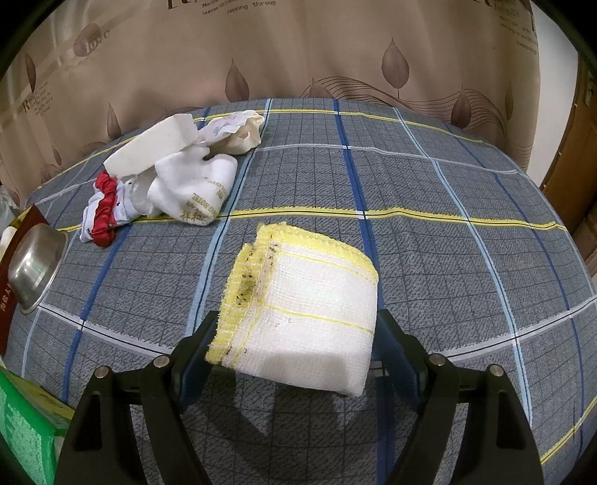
Checking the spot at pixel [471, 353] against the spot at pixel [426, 181], the one with less depth is the spot at pixel [471, 353].
From the viewpoint of this photo, the spot at pixel [294, 318] is 3.5 inches away.
The spot at pixel [191, 391] lies at roughly 2.6 inches from the camera.
The spot at pixel [336, 246] lies at roughly 4.3 inches from the camera.
The distance between the camera and the spot at pixel [349, 261] comes out to 4.2 inches.
The estimated depth of the spot at pixel [305, 133] from the camera is 9.9 inches.
